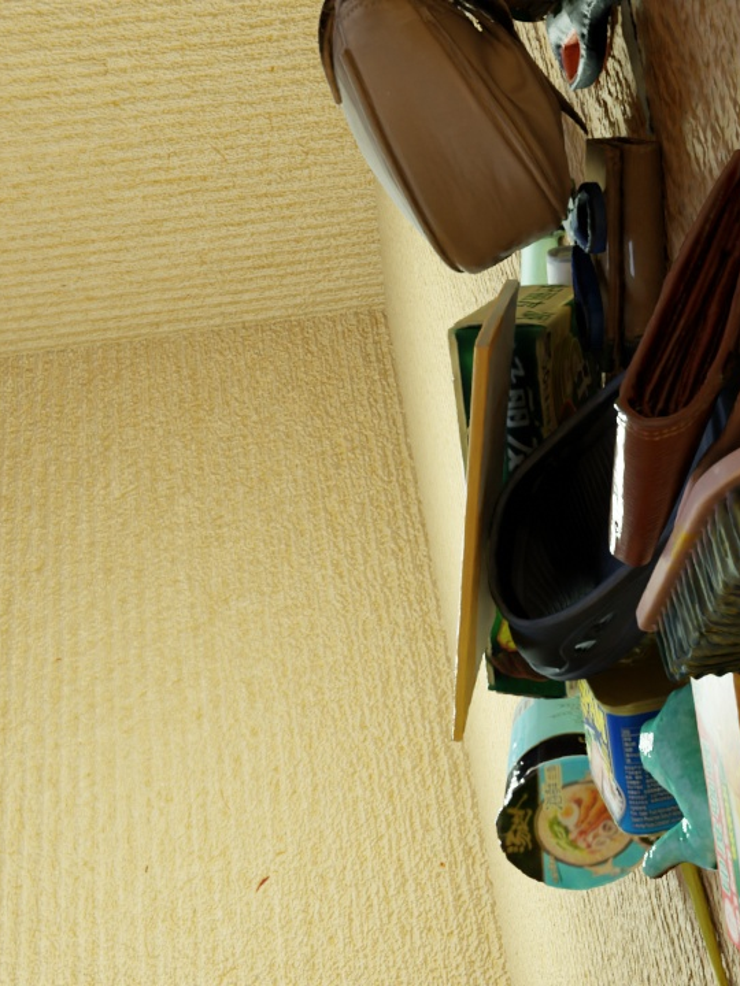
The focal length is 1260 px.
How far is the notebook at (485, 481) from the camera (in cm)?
65.5
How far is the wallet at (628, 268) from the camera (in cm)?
64.8
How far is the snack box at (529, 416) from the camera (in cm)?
78.6
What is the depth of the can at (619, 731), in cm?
72.0
